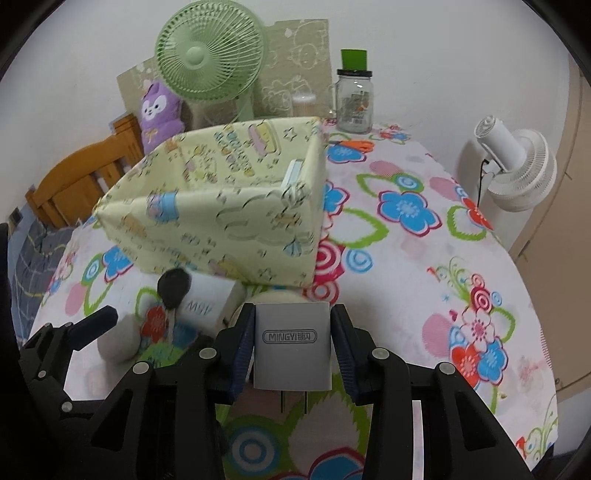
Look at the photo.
Point (130, 316) is how far from the camera in cm? Roughly is fine. -> 17 centimetres
Distance of point (117, 290) from the lens in cm? Roughly is fine. -> 21 centimetres
between point (412, 351) and point (292, 169) which is further from camera -> Point (292, 169)
Distance from camera to point (331, 405): does it exceed 5 centimetres? True or false? -> True
Looking at this photo, what's the depth of point (374, 178) in cm? Roughly is fine. -> 29 centimetres
how far away is point (357, 305) from point (374, 178)
(in cm) Roughly is fine. -> 20 centimetres
If I'm looking through this camera, how far away is point (357, 305) in cm? Roughly is fine. -> 17 centimetres
How much distance lies between point (331, 405) and point (130, 316), point to point in cm? Roughly is fine. -> 19 centimetres
